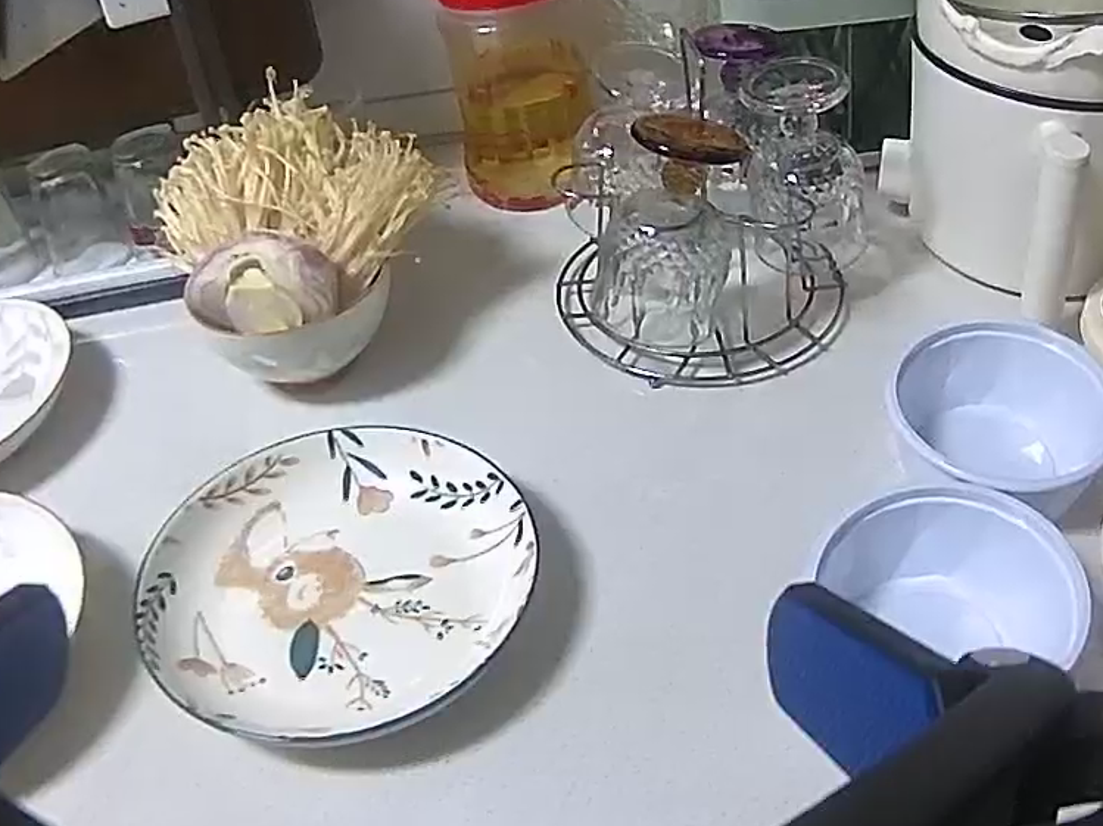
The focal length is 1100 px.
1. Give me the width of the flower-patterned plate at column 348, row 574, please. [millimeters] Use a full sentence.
From the image, the width of the flower-patterned plate at column 348, row 574 is estimated at 185 millimeters.
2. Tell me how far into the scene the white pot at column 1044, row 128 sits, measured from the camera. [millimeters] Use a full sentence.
The distance between the lens and the white pot at column 1044, row 128 is 501 millimeters.
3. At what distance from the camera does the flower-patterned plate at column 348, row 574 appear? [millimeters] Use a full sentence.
As far as I can tell, the flower-patterned plate at column 348, row 574 is 497 millimeters from the camera.
